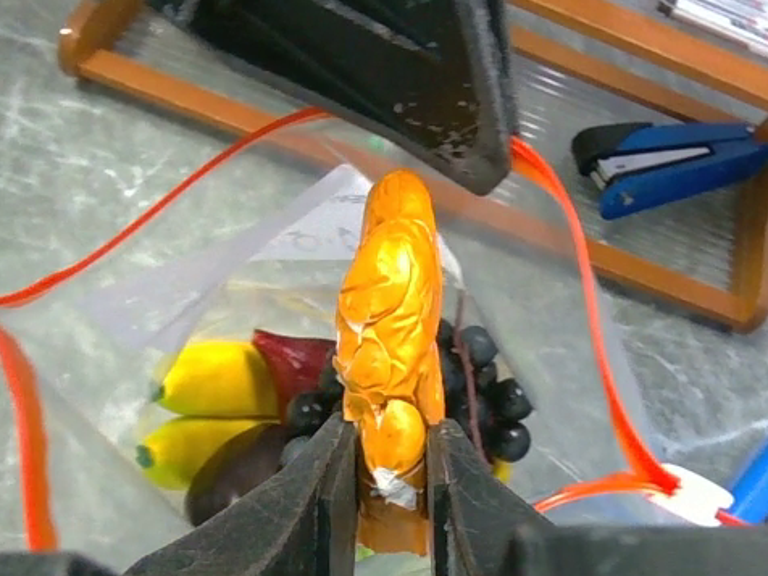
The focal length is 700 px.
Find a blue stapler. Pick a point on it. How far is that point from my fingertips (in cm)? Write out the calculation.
Where the fingertips would meet: at (395, 433), depth ≈ 14.9 cm
Blue stapler: at (654, 163), depth ≈ 49.1 cm
Ahead = object depth - fingertip depth = 49.1 - 14.9 = 34.2 cm
Right of the fingertips ≈ 16.9 cm
Down from the fingertips ≈ -14.6 cm
Total distance = sqrt(ahead^2 + right^2 + down^2) = sqrt(34.2^2 + 16.9^2 + (-14.6)^2) = 40.8 cm
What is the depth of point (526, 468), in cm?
42.5
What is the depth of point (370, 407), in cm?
13.5
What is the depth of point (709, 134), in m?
0.510
